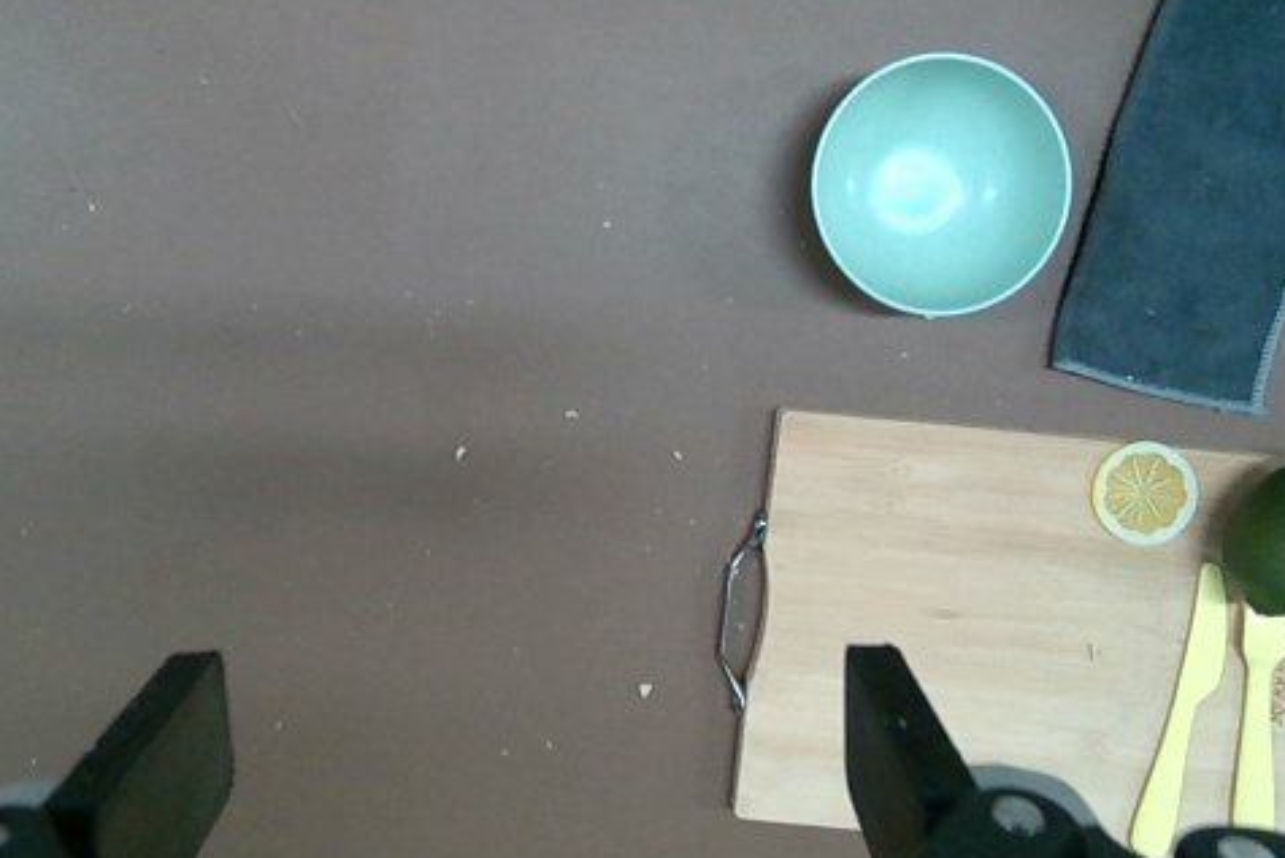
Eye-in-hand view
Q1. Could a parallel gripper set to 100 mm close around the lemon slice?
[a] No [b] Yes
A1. b

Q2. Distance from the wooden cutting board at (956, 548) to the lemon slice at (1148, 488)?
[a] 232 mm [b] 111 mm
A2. b

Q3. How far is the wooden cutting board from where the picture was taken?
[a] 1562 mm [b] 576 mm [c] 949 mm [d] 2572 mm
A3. b

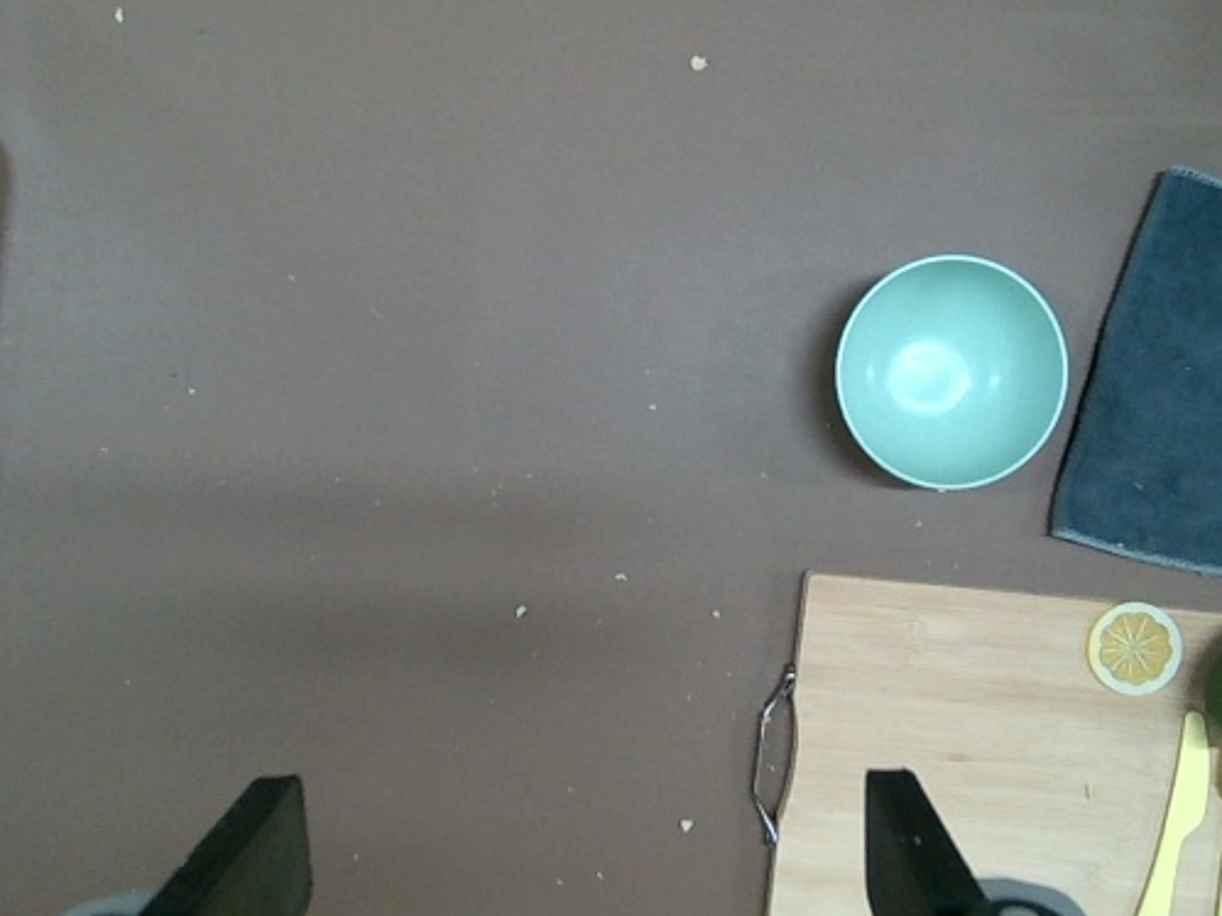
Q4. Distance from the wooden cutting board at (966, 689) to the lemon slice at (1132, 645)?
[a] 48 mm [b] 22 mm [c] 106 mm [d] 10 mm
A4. c

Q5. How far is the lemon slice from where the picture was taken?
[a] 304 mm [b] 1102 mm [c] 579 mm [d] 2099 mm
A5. c

